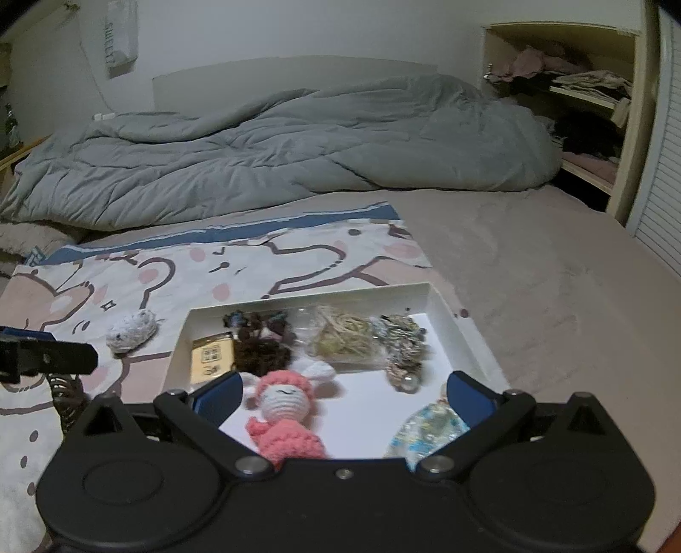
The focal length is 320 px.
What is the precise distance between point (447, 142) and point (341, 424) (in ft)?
2.793

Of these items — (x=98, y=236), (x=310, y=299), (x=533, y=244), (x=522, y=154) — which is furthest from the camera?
(x=522, y=154)

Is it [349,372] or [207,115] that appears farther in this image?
[207,115]

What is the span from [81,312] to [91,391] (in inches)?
8.05

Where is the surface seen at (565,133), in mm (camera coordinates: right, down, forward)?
(836, -626, 887)

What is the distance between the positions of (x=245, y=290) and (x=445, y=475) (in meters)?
0.453

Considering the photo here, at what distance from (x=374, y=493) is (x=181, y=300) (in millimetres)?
482

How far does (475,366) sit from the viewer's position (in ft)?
0.977

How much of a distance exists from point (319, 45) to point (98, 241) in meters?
1.029

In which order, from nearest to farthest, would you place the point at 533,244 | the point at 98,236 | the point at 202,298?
the point at 202,298 → the point at 533,244 → the point at 98,236

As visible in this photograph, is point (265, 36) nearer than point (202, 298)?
No

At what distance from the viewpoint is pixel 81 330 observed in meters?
0.383

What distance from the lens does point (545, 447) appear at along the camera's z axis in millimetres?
53

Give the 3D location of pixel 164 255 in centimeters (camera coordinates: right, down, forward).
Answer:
(-35.1, -7.8, 53.6)

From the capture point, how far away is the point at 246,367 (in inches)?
12.27

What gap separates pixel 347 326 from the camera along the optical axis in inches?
13.65

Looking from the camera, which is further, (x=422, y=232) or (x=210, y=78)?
(x=210, y=78)

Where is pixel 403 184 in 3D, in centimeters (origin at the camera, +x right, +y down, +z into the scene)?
(14.8, -29.5, 79.3)

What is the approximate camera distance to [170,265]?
514 mm

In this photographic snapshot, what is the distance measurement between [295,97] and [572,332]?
107.1cm

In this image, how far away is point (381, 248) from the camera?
535mm

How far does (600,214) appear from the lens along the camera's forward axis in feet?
2.265

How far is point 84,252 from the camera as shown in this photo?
21.97 inches
